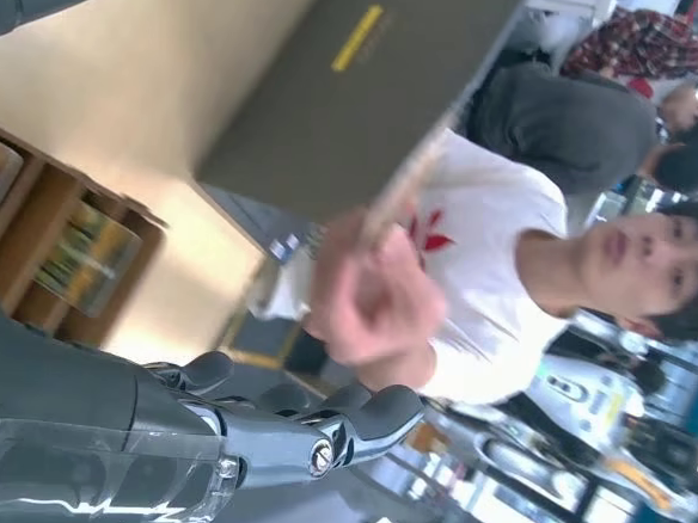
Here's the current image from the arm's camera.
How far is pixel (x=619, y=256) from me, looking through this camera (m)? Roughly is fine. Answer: approx. 0.70 metres
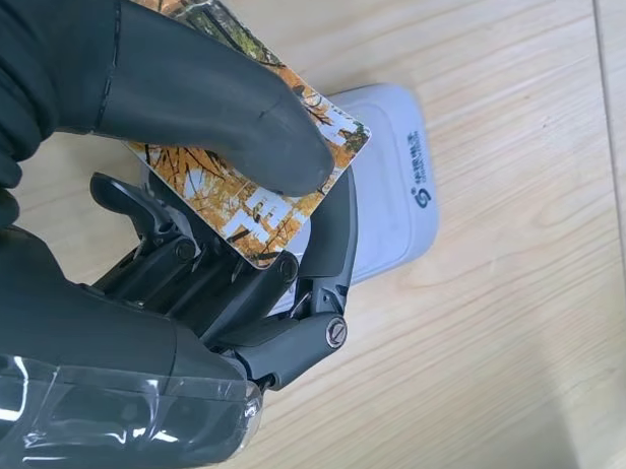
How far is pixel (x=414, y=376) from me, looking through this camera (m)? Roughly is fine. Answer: approx. 0.26 metres
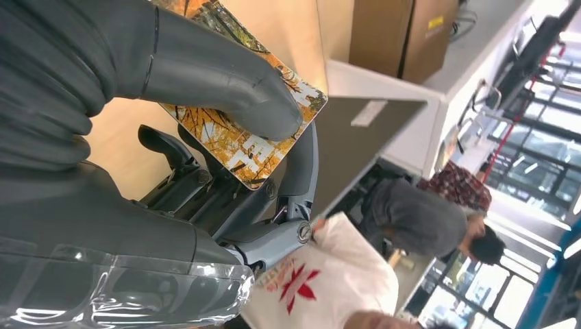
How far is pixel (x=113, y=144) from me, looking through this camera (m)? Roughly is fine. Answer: approx. 0.35 metres
